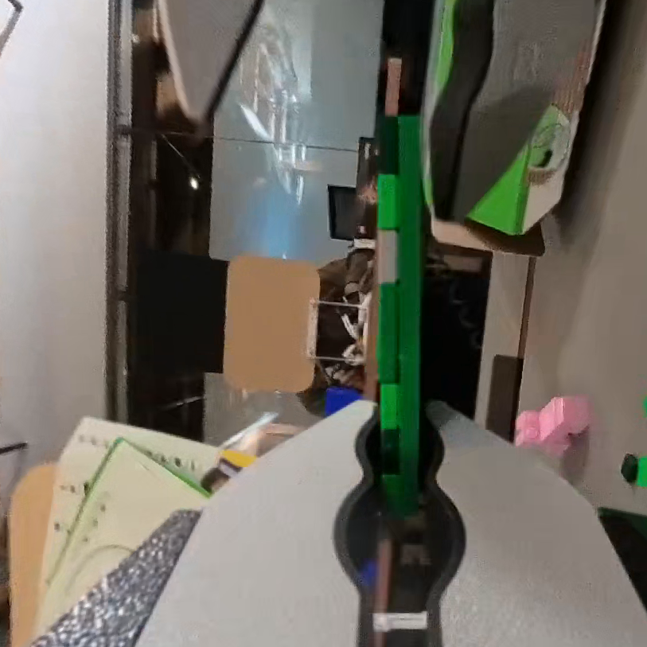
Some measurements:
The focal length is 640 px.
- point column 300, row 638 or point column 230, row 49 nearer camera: Point column 300, row 638.
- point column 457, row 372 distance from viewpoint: 1887 mm.
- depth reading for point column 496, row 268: 573 mm.
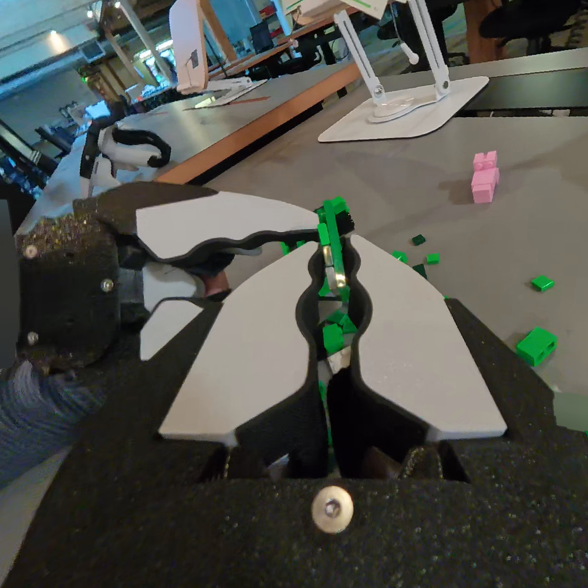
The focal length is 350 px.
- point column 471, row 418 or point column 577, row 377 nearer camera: Point column 471, row 418.
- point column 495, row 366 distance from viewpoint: 72 mm.
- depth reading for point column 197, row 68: 950 mm.
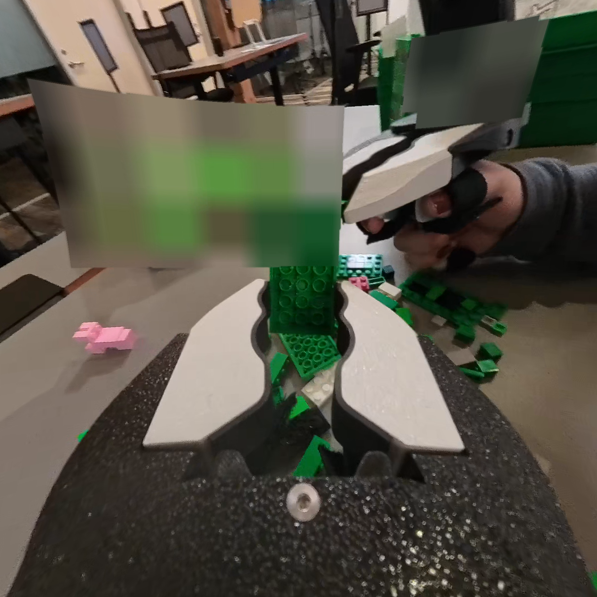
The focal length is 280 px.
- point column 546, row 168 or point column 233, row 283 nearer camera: Point column 546, row 168.
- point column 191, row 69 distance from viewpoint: 2051 mm.
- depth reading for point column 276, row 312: 142 mm.
